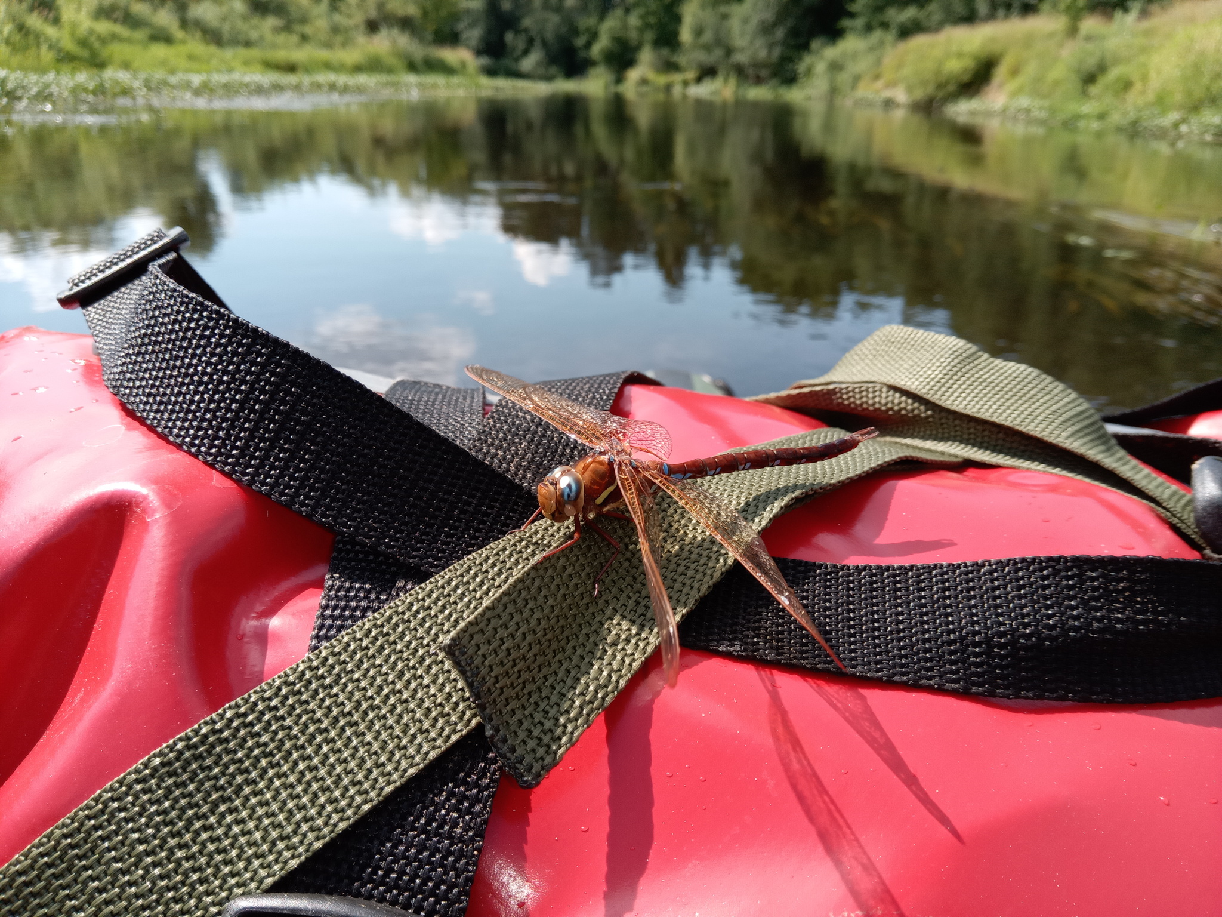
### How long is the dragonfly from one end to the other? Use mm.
110 millimeters

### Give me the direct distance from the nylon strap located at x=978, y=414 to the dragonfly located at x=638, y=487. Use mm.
116 millimeters

